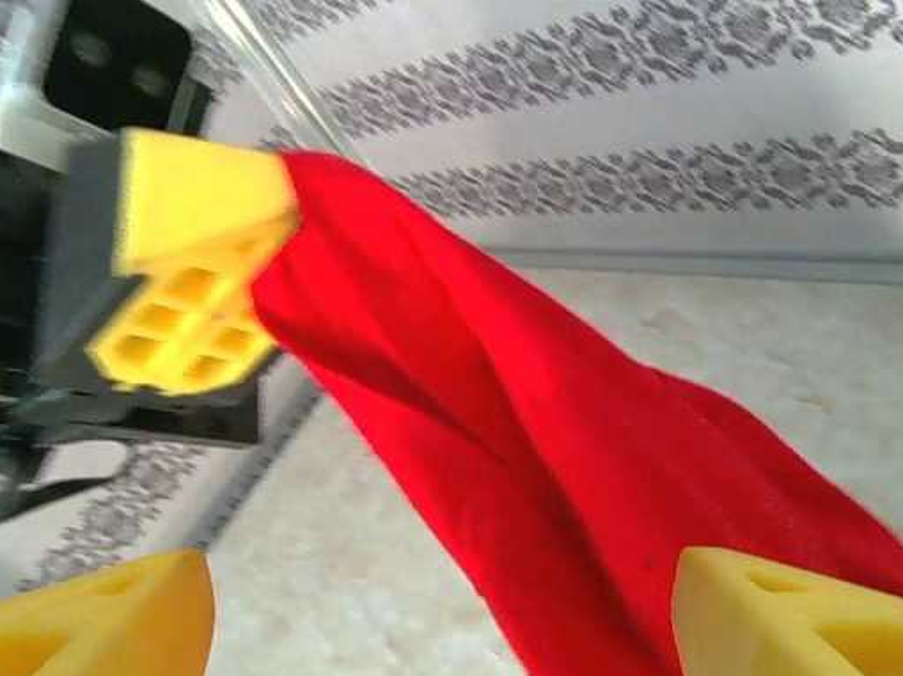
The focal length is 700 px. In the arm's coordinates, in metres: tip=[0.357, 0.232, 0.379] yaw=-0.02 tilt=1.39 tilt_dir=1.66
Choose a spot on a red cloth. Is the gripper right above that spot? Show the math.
Red cloth: pixel (479, 446)
Spot straight below the gripper: below the image
Offset right in the image ≈ -0.003 m
Offset up in the image ≈ 0.042 m
Image right, in the arm's axes = (cos(yaw), sin(yaw)) = (cos(-0.02), sin(-0.02)) = (1.000, -0.020)
Image up, in the arm's axes = (-sin(yaw), cos(yaw)) = (0.020, 1.000)
Move = offset right · image right + offset up · image up = -0.003 · (1.000, -0.020) + 0.042 · (0.020, 1.000) = (-0.002, 0.042) m
New position = tip + move = (0.357, 0.232) + (-0.002, 0.042) = (0.355, 0.274) m
Length of the move = √((-0.002)² + 0.042²) = 0.042 m
Lined up (within 0.02 m)? 0.042 ≥ 0.02, so no
